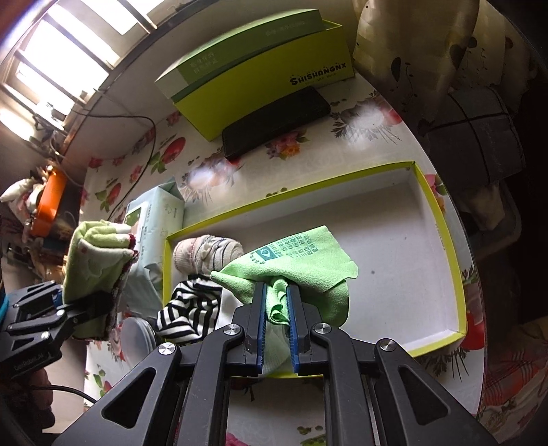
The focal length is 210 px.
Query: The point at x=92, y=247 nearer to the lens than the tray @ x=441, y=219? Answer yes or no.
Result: yes
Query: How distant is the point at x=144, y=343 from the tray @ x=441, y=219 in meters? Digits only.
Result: 0.303
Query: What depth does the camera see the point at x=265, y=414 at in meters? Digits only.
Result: 0.157
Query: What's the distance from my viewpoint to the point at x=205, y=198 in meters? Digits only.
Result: 0.280
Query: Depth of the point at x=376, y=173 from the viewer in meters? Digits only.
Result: 0.166
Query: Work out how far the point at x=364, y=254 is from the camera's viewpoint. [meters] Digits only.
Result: 0.173
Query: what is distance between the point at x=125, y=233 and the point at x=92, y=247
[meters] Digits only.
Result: 0.038
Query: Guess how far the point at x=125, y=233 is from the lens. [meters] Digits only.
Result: 0.133
